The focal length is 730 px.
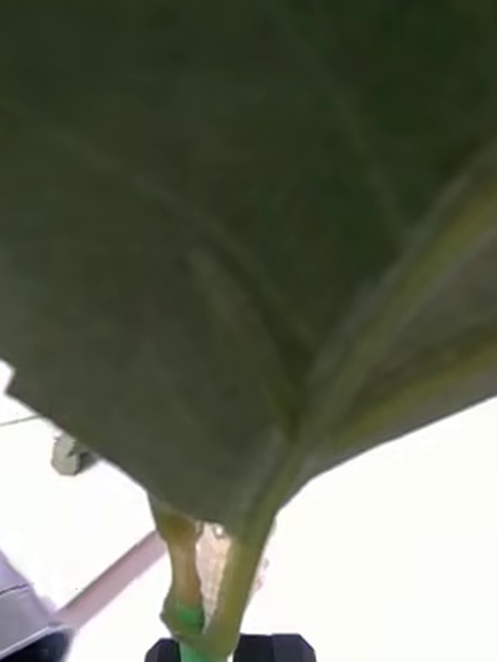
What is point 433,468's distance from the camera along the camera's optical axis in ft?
1.668

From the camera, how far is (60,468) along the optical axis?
2.516ft

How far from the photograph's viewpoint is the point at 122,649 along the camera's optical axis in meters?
0.536

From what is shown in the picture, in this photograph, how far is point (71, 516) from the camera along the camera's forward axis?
26.59 inches

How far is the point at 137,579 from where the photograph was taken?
0.582 metres

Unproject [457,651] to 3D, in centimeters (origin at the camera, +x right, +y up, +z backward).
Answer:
(11.3, -17.4, -40.7)

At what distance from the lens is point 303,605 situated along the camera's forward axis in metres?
0.482

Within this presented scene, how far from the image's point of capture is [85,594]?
59.6 cm

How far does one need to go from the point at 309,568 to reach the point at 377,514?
0.059 meters

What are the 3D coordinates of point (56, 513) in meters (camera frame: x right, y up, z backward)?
(-0.183, -0.172, -0.690)

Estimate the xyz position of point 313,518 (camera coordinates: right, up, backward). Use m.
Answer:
(0.046, -0.135, -0.533)

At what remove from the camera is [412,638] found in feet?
1.400

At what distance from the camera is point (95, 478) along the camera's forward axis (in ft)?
2.307
